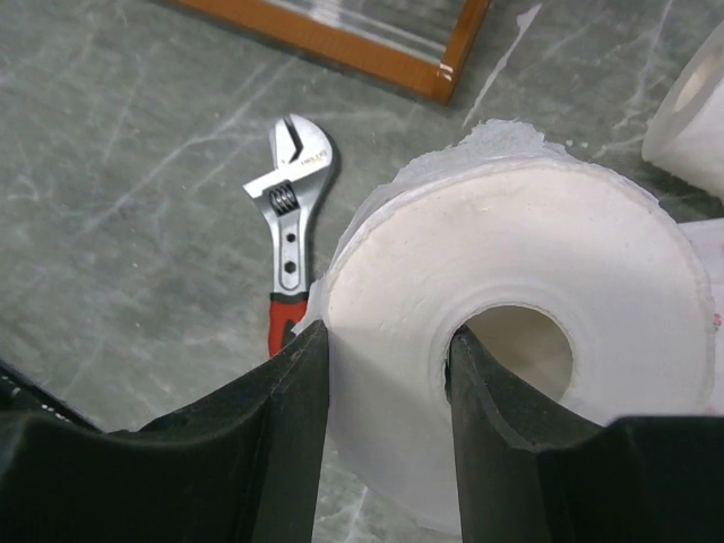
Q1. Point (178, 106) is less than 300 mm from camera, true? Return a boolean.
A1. False

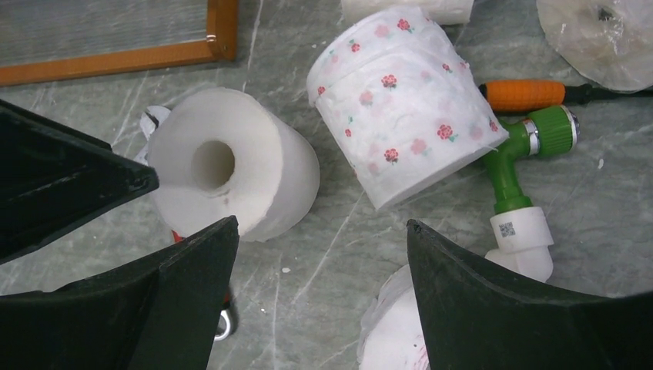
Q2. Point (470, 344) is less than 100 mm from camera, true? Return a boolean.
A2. True

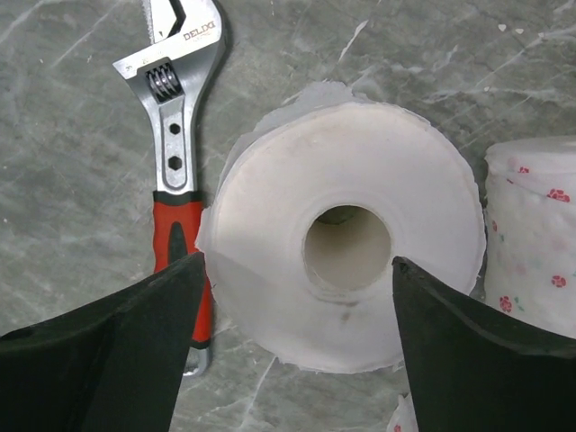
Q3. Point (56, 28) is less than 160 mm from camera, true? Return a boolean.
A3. False

